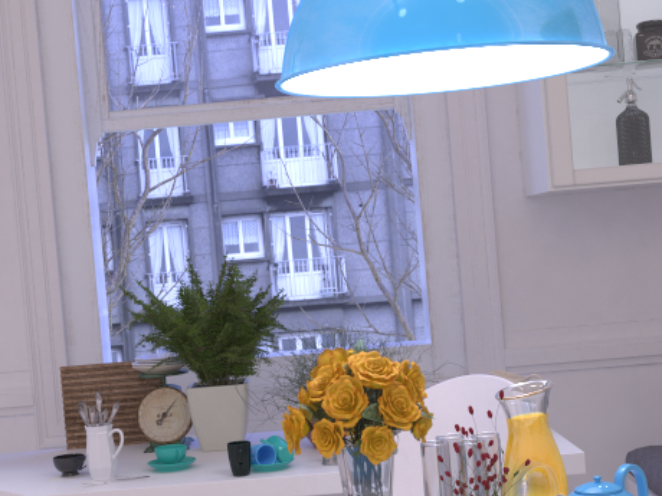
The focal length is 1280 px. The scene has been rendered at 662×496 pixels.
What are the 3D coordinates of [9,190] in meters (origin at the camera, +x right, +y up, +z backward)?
(-0.99, 0.18, -3.89)

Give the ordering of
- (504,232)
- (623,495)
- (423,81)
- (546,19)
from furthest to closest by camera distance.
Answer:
1. (504,232)
2. (423,81)
3. (546,19)
4. (623,495)

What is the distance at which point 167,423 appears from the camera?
11.3ft

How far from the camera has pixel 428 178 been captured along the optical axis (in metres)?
3.96

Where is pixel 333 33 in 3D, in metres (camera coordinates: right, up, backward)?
(0.00, 0.33, -1.98)

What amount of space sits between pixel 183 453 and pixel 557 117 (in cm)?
138

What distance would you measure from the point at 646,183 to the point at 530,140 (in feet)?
1.24

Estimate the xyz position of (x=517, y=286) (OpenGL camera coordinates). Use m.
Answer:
(0.57, -0.12, -3.93)

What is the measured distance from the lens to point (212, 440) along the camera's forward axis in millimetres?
3338

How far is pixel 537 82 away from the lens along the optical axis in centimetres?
359

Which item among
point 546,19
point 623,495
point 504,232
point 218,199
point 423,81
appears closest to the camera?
point 623,495

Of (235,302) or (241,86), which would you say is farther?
(241,86)

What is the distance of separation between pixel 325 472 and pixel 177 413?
677 mm

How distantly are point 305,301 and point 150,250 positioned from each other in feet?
3.05

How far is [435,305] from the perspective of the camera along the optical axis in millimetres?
3963

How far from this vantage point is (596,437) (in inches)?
155

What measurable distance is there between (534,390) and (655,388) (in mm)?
2035

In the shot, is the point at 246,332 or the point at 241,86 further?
the point at 241,86

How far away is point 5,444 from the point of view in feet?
12.8

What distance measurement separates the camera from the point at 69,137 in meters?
3.93

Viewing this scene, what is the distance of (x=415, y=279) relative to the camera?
7.28 meters

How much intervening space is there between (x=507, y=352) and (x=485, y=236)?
1.19ft
